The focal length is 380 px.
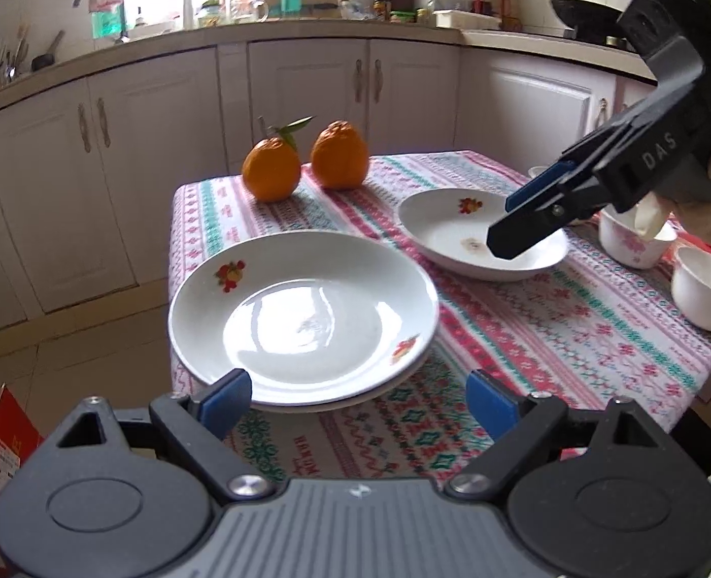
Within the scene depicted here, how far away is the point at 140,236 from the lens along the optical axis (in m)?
1.01

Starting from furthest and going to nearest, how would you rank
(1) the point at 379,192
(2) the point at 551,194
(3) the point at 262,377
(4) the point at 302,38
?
(4) the point at 302,38
(1) the point at 379,192
(3) the point at 262,377
(2) the point at 551,194

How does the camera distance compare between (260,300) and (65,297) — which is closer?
(260,300)

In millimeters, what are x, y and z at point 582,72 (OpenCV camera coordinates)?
(606, -577, 753)

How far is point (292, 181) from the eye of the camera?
1.522ft

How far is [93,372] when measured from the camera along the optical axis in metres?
0.93

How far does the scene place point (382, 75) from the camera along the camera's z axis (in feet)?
3.56

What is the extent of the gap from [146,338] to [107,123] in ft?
2.15

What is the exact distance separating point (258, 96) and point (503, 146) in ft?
2.62

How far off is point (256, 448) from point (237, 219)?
307 mm

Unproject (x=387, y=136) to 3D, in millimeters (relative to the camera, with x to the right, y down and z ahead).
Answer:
(108, -522, 1222)

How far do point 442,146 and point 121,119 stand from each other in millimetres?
1106

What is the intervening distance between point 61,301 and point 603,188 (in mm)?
1362

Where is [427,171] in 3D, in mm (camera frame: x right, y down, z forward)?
(116, -190, 590)

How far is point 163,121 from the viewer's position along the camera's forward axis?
87.6 centimetres

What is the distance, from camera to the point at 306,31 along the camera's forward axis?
887 mm

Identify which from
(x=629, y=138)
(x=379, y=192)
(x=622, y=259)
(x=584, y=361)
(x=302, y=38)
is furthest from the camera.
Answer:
(x=302, y=38)

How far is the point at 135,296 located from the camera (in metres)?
1.10

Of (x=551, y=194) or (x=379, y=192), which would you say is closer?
(x=551, y=194)

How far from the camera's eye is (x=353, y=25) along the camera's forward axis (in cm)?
92.5

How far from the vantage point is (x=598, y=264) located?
367 millimetres

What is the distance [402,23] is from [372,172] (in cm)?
77.0

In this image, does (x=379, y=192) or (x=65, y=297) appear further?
(x=65, y=297)
